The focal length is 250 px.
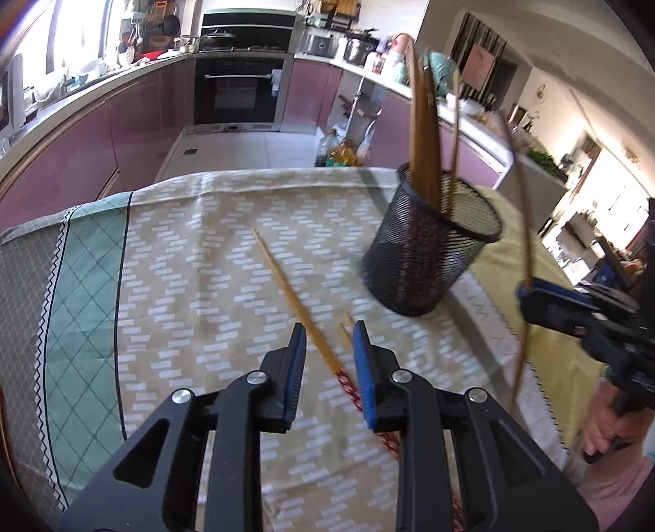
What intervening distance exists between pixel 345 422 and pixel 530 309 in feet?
0.41

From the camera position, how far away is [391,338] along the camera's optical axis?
0.597ft

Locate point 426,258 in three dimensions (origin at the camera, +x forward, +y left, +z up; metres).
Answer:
(0.158, -0.064, 0.004)

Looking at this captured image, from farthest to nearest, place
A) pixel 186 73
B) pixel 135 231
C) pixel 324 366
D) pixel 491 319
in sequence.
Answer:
pixel 186 73
pixel 491 319
pixel 135 231
pixel 324 366

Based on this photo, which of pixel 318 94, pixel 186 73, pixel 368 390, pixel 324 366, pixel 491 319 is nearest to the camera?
pixel 368 390

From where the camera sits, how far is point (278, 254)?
209 millimetres

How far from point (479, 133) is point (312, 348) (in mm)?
816

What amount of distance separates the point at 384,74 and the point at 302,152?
900 millimetres

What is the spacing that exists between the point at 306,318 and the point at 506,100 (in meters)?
4.71

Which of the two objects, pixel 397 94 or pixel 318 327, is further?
pixel 397 94

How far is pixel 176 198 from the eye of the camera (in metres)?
0.21

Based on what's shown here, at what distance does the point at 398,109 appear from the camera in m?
1.00

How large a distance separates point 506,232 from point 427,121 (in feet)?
0.96

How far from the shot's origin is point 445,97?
119.8cm

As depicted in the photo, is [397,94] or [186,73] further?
[186,73]

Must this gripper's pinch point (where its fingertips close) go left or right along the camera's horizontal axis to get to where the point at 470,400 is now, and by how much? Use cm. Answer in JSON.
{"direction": "right", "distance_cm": 4.4}

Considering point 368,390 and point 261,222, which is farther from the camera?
point 261,222

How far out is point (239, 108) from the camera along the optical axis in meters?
1.78

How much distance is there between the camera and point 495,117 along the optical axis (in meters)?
0.72

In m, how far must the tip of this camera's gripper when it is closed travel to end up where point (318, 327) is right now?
0.05

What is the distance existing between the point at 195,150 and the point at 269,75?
2.861ft

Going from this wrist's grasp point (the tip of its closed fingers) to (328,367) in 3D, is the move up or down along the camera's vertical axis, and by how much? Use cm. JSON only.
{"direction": "down", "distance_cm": 3.3}

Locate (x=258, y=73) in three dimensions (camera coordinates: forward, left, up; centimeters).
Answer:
(156.5, 58.1, 156.9)

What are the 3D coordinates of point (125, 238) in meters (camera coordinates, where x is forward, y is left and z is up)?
(0.172, 0.184, 0.024)

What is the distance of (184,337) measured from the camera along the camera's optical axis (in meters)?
0.14

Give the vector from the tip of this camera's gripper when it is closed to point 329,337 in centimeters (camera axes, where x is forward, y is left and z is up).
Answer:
(4.1, -0.1, -1.6)

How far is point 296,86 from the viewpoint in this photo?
5.774ft
